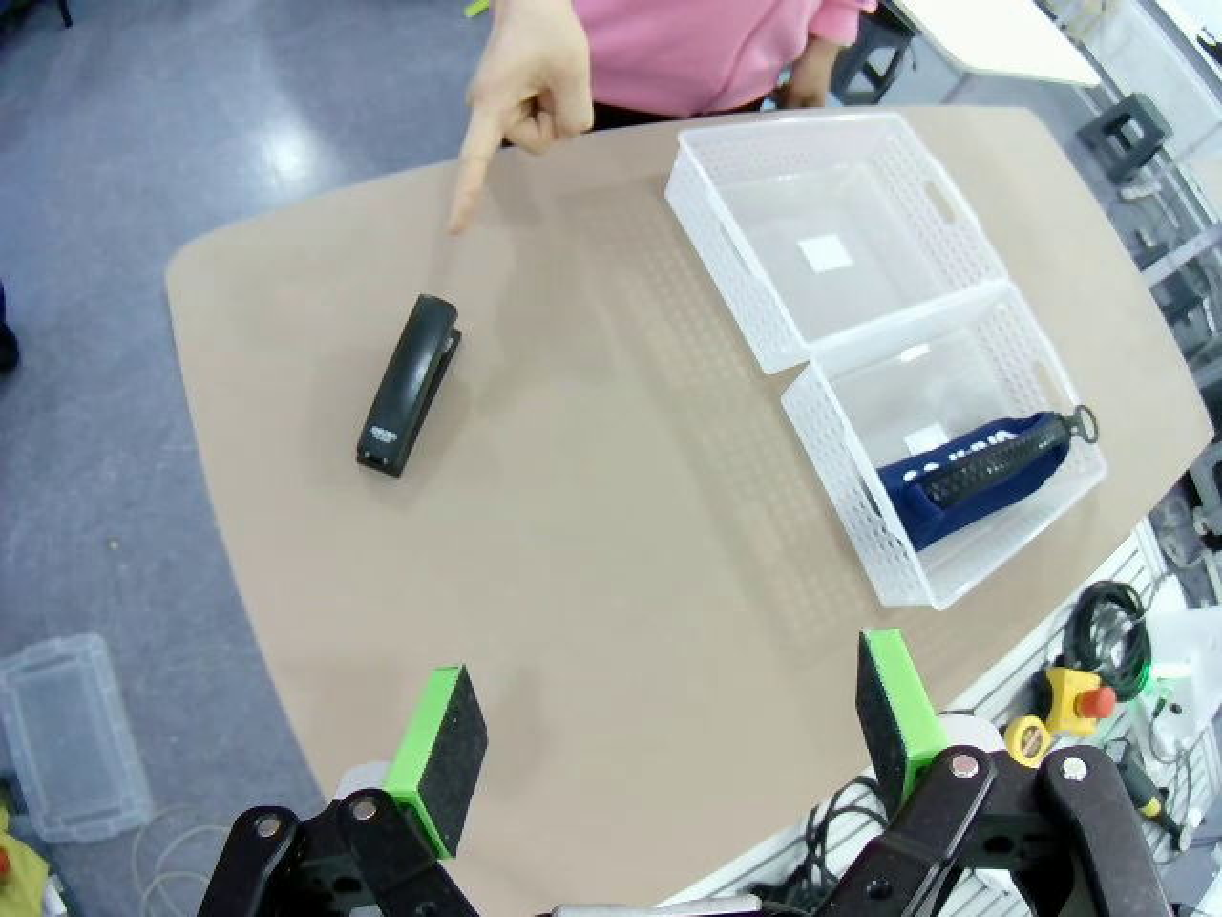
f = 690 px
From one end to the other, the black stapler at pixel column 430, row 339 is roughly 12 cm.
